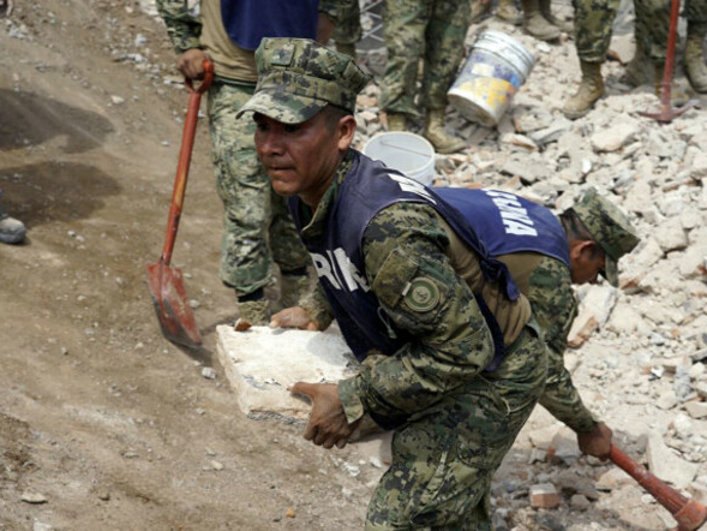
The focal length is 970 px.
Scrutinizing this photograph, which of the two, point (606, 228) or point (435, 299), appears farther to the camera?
point (606, 228)

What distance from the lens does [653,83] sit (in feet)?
25.5

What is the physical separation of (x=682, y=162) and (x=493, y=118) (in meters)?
1.58

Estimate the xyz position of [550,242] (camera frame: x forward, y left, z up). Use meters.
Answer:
(3.43, -0.70, 0.08)

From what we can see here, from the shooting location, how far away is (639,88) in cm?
778

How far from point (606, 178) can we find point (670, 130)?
0.66 metres

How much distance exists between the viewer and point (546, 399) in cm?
357

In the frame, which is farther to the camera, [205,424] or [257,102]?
[205,424]

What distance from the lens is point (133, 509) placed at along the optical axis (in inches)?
145

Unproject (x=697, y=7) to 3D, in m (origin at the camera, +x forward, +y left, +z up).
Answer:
(7.41, -2.65, 1.98)

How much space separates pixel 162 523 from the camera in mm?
3679

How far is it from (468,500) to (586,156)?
15.0 ft

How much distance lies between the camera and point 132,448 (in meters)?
4.06

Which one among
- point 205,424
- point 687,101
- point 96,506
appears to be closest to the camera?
point 96,506

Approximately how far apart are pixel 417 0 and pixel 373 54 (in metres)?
1.74

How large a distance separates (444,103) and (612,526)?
13.9 ft

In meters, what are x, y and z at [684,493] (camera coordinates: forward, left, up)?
(4.13, -1.42, -0.97)

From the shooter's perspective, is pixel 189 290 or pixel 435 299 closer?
pixel 435 299

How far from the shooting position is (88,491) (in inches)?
146

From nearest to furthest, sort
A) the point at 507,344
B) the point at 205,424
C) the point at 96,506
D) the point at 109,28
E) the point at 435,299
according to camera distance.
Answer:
the point at 435,299 < the point at 507,344 < the point at 96,506 < the point at 205,424 < the point at 109,28

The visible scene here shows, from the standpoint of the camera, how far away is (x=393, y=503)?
2.65 m

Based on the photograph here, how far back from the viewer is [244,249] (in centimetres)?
470

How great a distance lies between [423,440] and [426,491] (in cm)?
14
